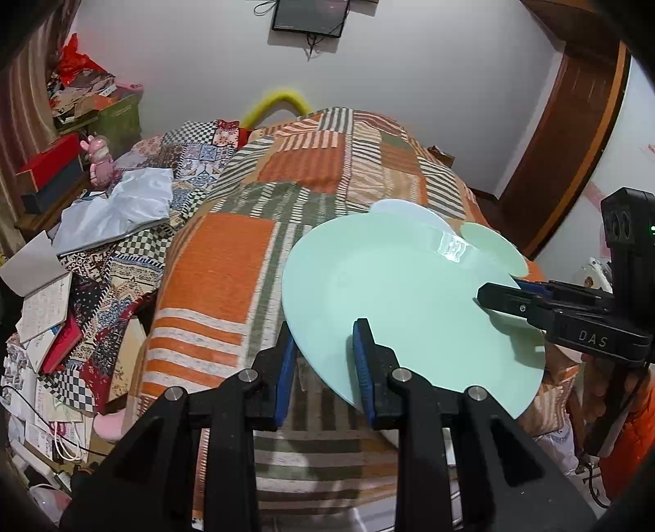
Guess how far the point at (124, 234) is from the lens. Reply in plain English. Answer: Around 45.1cm.
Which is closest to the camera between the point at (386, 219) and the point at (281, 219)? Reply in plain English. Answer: Closer: the point at (386, 219)
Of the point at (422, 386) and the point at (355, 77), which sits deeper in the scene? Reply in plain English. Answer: The point at (355, 77), I'd say.
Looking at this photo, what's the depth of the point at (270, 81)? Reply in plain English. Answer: 121.0cm or so.
